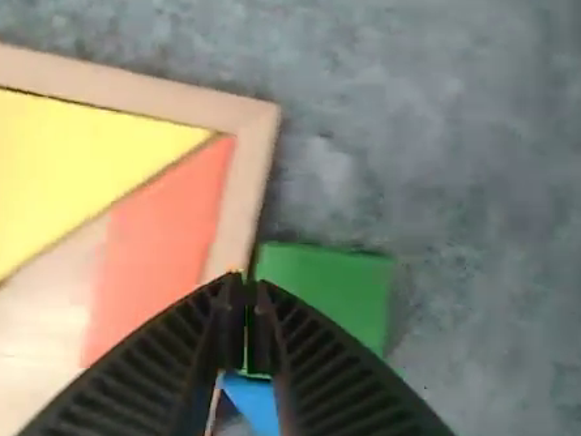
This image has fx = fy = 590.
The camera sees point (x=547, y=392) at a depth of 6.7 inches.
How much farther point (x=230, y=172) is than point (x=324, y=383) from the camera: 2.0 inches.
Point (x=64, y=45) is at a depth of 5.9 inches.
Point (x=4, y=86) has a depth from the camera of 5.6 inches.
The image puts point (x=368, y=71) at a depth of 6.1 inches.
